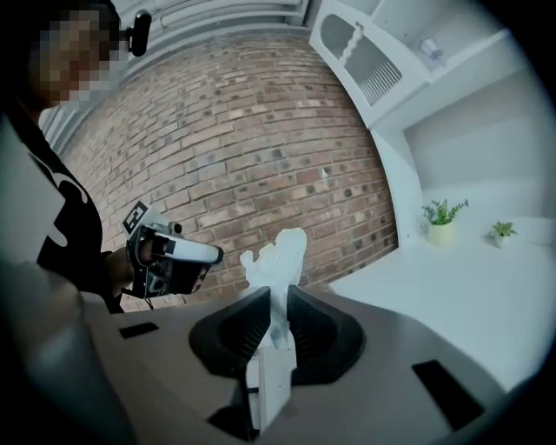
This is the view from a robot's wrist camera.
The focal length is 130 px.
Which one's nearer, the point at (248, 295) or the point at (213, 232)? point at (248, 295)
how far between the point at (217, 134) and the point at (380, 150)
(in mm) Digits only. 656
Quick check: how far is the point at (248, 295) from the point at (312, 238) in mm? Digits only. 461
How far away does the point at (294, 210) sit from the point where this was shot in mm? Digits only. 508
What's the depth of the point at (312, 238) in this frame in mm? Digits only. 522
